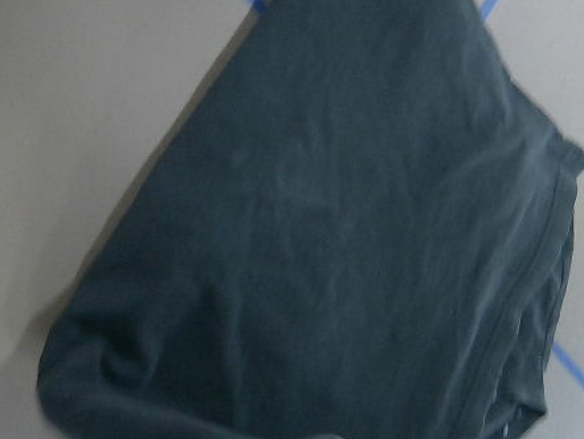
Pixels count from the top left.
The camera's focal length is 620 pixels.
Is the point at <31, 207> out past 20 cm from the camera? Yep.
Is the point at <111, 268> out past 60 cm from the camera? Nope.
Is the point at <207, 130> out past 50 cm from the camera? Nope.
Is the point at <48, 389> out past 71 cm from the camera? Nope.
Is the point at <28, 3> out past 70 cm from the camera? Nope.
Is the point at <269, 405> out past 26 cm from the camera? Yep.
